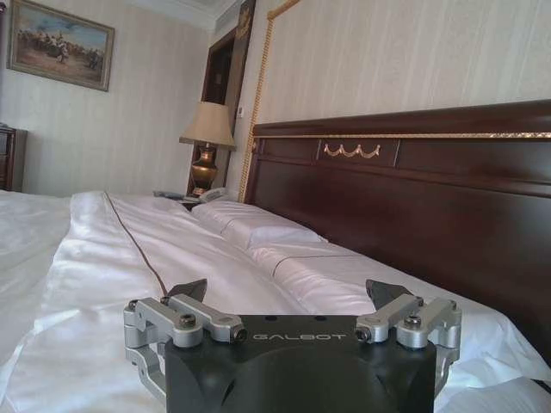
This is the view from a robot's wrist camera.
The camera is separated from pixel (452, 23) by 1.105 m.
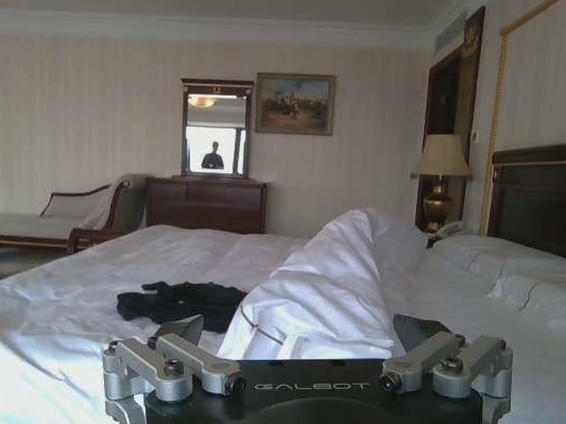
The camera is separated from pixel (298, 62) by 4.312 m.
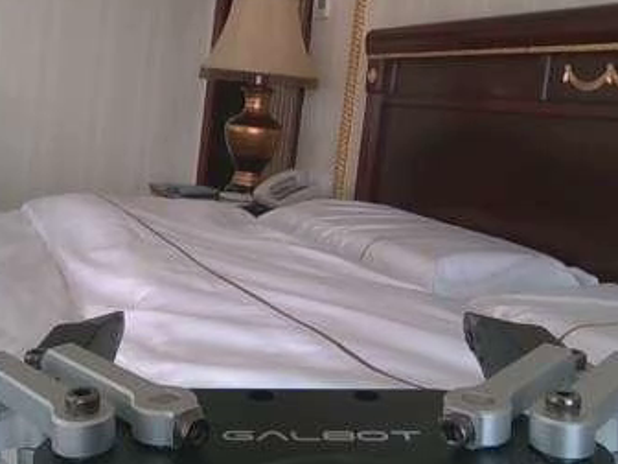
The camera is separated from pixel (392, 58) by 2.101 m.
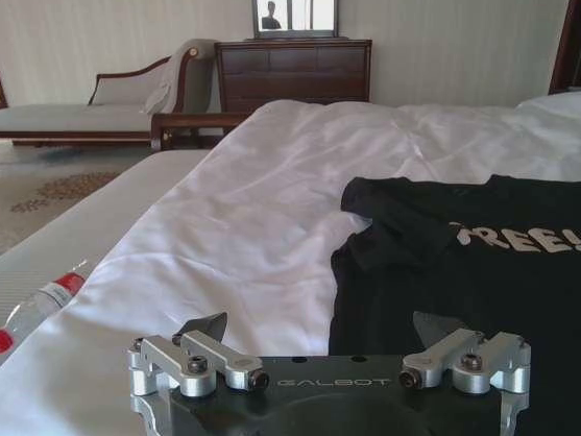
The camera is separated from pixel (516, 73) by 3.416 m.
